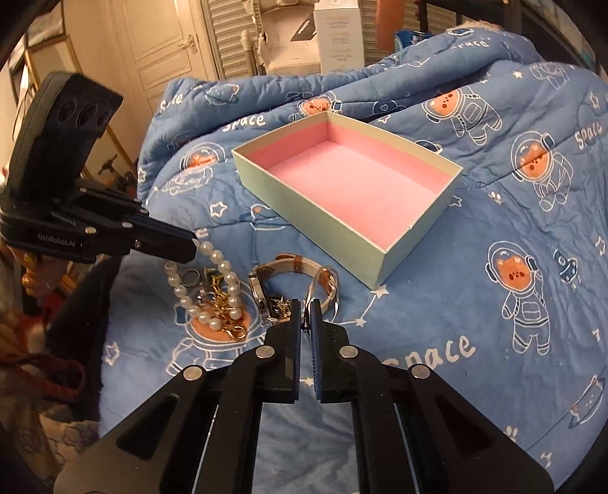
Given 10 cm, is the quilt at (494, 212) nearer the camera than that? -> No
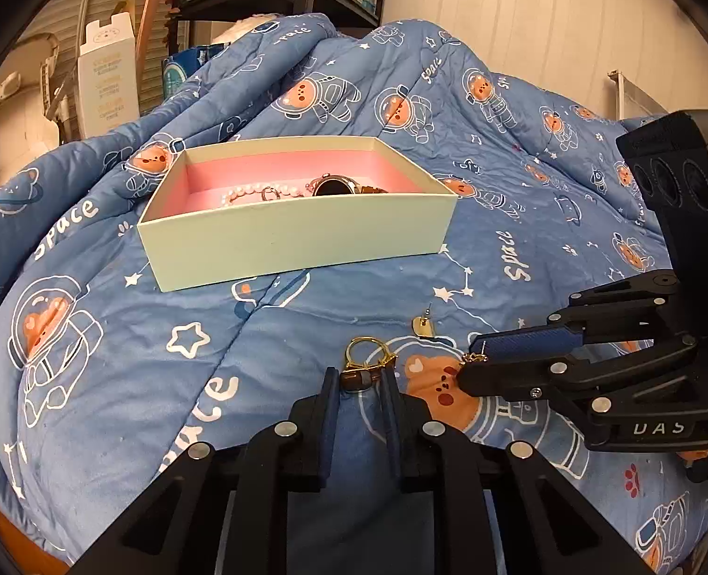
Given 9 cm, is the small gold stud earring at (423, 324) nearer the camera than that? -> No
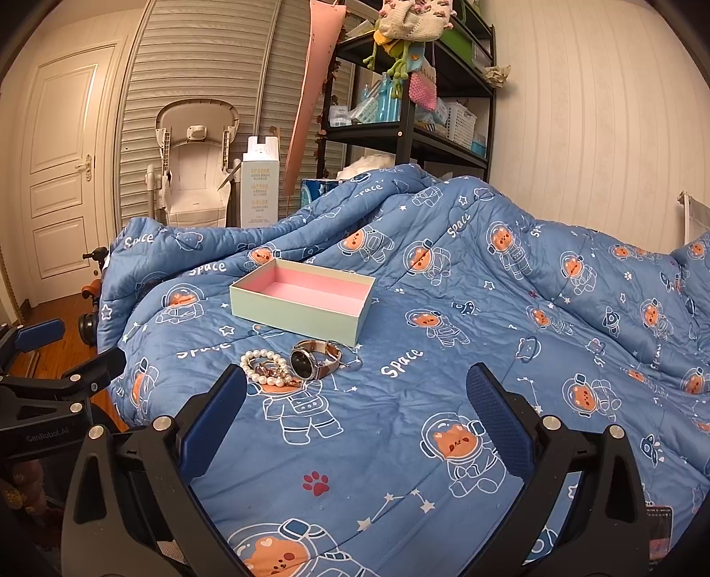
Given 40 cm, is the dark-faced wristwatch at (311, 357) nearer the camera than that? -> Yes
